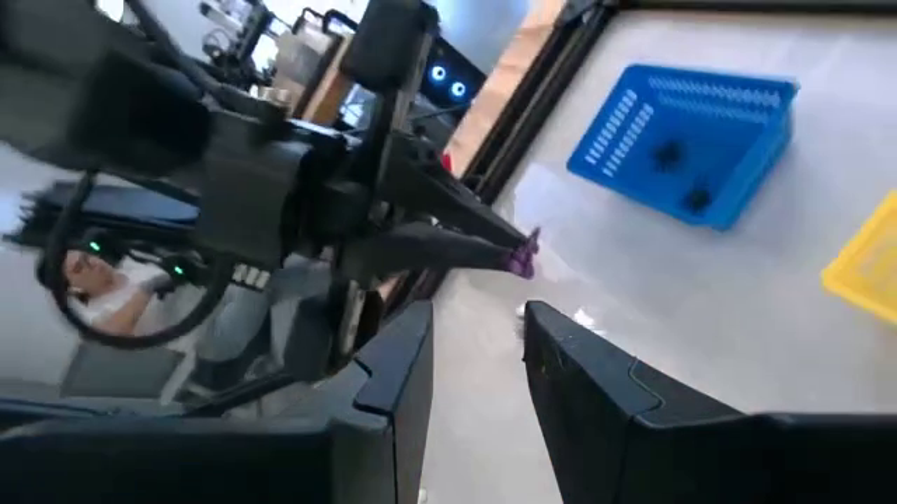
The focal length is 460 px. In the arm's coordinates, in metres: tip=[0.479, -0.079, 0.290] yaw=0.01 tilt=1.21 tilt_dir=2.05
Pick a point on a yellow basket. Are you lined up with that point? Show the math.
Yellow basket: at (861, 273)
Spot straight below the gripper: (852, 473)
Gap right in the image ~ 0.056 m
Gap up in the image ~ 0.085 m
Image right, in the arm's axes = (cos(yaw), sin(yaw)) = (cos(0.01), sin(0.01)) = (1.000, 0.010)
Image up, in the arm's axes = (-sin(yaw), cos(yaw)) = (-0.010, 1.000)
Move = gap right * image right + gap up * image up = 0.056 * (1.000, 0.010) + 0.085 * (-0.010, 1.000) = (0.055, 0.086) m
Target = tip + move = (0.479, -0.079) + (0.055, 0.086) = (0.534, 0.007) m
Distance to move = sqrt(0.055**2 + 0.086**2) = 0.102 m
Lined up (within 0.02 m)? 0.102 >= 0.02, so no
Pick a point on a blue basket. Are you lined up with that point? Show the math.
Blue basket: at (687, 139)
Spot straight below the gripper: (852, 473)
Gap right in the image ~ 0.001 m
Gap up in the image ~ 0.270 m
Image right, in the arm's axes = (cos(yaw), sin(yaw)) = (cos(0.01), sin(0.01)) = (1.000, 0.010)
Image up, in the arm's axes = (-sin(yaw), cos(yaw)) = (-0.010, 1.000)
Move = gap right * image right + gap up * image up = 0.001 * (1.000, 0.010) + 0.270 * (-0.010, 1.000) = (-0.002, 0.270) m
Target = tip + move = (0.479, -0.079) + (-0.002, 0.270) = (0.477, 0.191) m
Distance to move = sqrt((-0.002)**2 + 0.270**2) = 0.270 m
Lined up (within 0.02 m)? 0.270 >= 0.02, so no
